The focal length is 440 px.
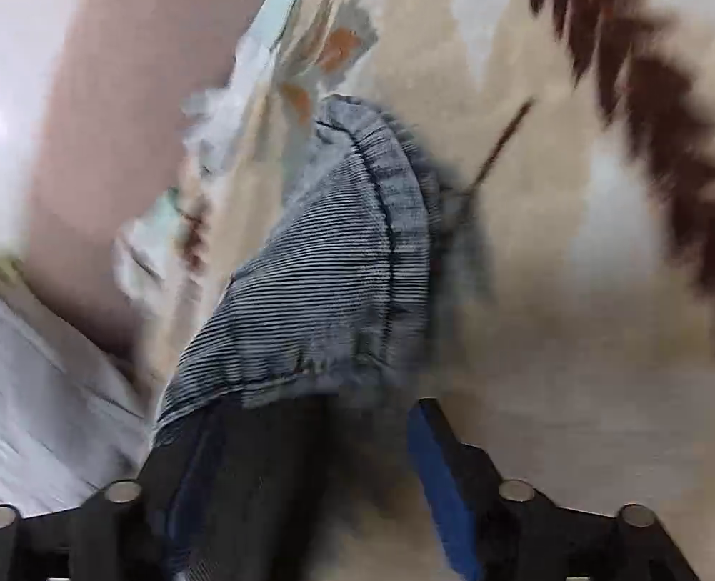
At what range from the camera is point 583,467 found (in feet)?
0.302

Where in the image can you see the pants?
[362, 230]

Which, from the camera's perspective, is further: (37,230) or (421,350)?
(37,230)

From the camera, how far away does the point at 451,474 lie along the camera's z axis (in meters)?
0.086

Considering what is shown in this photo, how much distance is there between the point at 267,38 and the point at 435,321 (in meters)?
0.269

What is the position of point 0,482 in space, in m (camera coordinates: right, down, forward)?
(-0.475, 0.265, 0.405)

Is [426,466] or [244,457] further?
[244,457]

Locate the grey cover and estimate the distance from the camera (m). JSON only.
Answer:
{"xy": [18, 374], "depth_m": 0.346}

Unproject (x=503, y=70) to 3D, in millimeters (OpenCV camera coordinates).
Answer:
(50, -73, 129)

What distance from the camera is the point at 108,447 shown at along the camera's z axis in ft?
1.202

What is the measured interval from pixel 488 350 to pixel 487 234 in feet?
0.114

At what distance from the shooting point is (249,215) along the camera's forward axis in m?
0.256

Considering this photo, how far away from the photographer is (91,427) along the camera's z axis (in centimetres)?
37.0

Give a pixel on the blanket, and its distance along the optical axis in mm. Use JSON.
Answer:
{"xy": [625, 374], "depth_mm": 89}

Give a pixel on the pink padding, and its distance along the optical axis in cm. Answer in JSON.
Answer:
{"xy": [133, 52], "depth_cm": 34.1}

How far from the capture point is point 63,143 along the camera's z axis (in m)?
0.386

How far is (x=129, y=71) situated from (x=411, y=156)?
35.3 centimetres

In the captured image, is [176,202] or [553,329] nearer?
[553,329]

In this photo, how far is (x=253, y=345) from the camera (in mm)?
134

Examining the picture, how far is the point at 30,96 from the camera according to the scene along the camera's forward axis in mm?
370

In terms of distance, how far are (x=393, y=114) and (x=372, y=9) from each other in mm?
75
